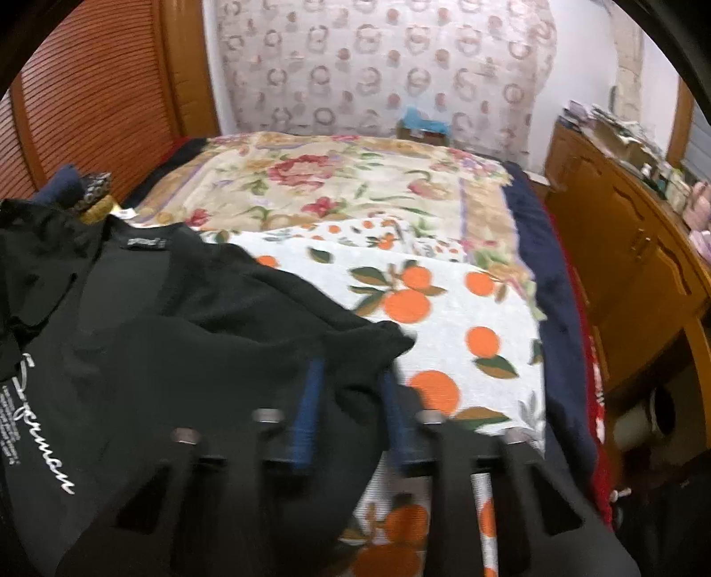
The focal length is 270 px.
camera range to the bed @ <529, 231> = 642 millimetres
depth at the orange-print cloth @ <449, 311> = 148 millimetres
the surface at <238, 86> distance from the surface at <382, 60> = 1081 millimetres
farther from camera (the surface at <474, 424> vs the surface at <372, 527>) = the surface at <474, 424>
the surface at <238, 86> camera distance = 1501 millimetres
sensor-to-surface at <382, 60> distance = 1240 millimetres
